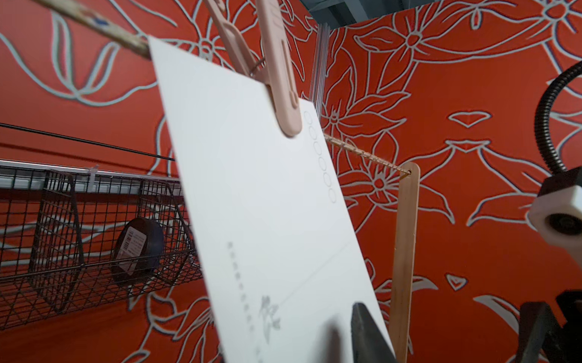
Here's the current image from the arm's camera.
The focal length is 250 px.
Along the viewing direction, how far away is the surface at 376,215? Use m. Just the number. 0.699
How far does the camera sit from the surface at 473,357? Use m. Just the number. 0.548
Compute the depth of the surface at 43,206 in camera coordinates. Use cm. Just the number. 34.1
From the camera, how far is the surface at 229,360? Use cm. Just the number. 6.3
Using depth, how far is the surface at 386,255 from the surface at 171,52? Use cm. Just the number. 70.4
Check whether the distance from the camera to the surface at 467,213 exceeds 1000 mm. no
